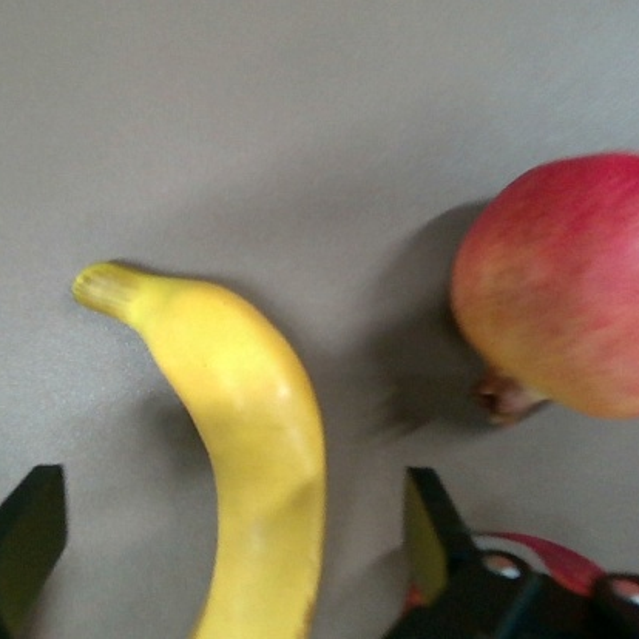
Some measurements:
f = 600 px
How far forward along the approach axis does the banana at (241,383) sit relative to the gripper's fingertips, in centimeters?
roughly 1.8cm
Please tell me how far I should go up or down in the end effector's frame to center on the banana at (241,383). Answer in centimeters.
up: 2.8cm
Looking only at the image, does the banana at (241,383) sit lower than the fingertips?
no
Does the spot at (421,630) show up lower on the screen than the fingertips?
yes
